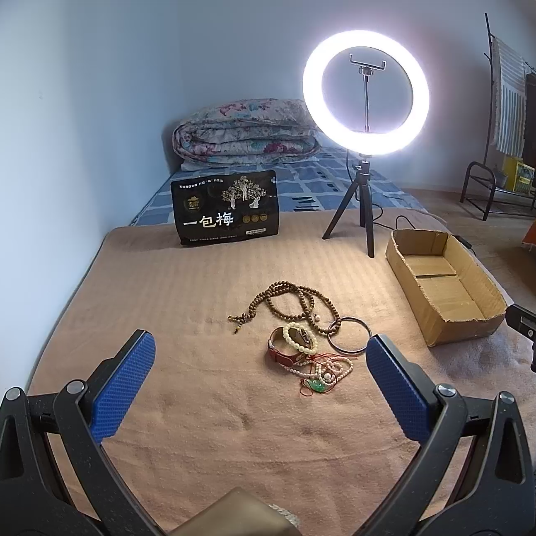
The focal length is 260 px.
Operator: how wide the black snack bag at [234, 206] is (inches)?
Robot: 5.9 inches.
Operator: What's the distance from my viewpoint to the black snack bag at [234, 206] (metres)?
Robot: 0.564 metres.
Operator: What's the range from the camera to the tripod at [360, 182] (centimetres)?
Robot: 49.4 centimetres.
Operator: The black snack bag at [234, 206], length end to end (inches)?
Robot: 9.4 inches.
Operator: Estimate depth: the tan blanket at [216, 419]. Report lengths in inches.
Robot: 10.5 inches.
